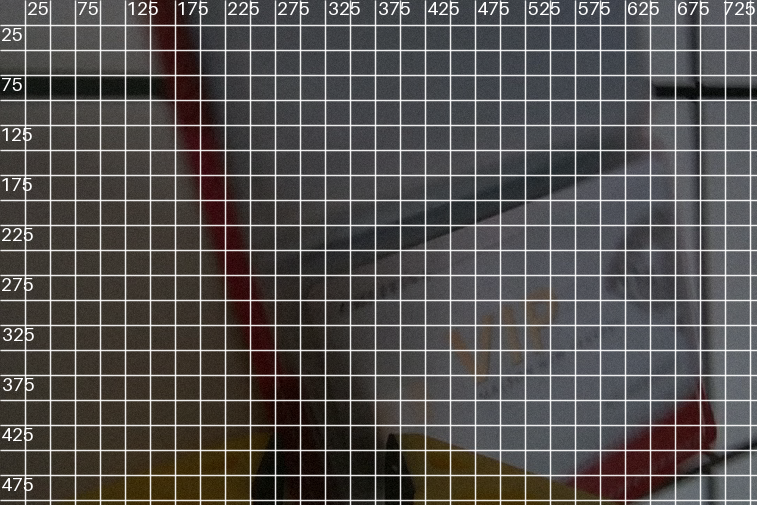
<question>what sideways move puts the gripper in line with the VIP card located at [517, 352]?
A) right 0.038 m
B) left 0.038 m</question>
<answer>A</answer>
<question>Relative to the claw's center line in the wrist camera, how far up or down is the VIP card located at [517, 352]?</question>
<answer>Up 0.004 m</answer>
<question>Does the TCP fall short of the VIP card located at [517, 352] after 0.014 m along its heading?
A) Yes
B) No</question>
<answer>A</answer>
